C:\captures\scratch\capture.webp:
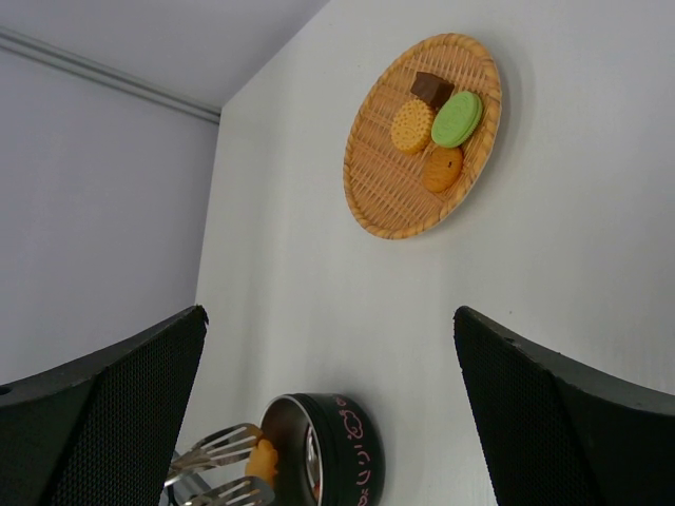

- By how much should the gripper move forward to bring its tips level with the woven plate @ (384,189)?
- Roughly 9in
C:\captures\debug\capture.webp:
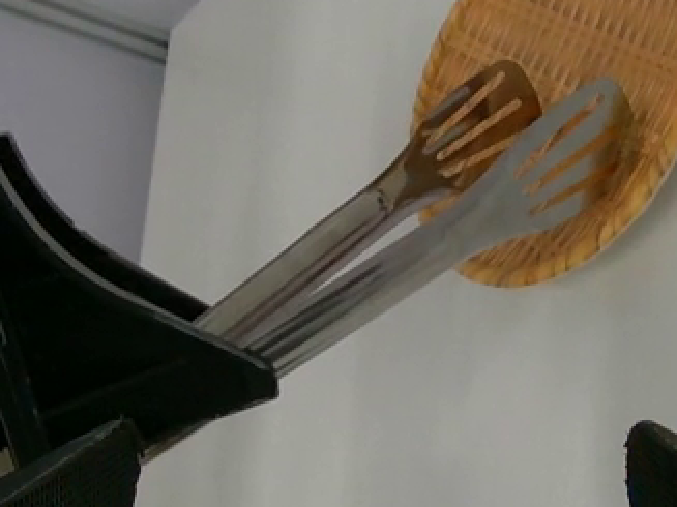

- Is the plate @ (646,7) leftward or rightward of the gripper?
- Right
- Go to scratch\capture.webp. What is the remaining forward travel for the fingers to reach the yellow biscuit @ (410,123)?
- Roughly 10in
